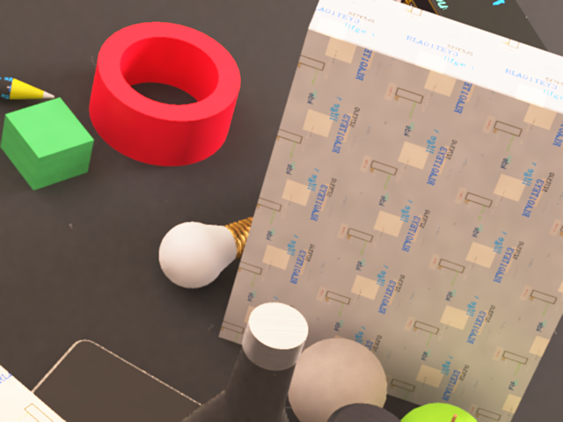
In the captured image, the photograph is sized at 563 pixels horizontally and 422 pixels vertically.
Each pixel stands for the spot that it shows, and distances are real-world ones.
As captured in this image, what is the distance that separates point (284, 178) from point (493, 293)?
0.16 meters

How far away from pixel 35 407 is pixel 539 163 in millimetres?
350

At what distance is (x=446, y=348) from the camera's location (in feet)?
4.22

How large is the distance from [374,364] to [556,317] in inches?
4.89

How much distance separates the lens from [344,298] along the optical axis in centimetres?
127.9

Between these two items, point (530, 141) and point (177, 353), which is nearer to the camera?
point (530, 141)

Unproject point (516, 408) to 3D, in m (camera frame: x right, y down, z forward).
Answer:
(0.166, 0.139, 1.350)

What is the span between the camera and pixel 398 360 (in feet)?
4.29

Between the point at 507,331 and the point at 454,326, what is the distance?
0.04 metres

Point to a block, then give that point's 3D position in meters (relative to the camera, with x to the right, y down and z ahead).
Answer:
(47, 143), at (-0.170, -0.049, 1.384)

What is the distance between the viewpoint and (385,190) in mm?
1205

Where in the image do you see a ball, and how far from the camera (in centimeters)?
(335, 379), 125.1 centimeters

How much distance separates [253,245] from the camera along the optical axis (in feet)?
4.16

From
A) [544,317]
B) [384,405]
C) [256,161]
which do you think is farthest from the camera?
[256,161]

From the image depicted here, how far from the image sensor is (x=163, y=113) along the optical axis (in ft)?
4.63

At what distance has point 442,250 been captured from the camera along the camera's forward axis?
48.32 inches

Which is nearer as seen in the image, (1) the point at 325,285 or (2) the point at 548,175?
(2) the point at 548,175

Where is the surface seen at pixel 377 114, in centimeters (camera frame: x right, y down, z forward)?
(5.9, -5.9, 116.5)

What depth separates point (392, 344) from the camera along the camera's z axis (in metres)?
1.30
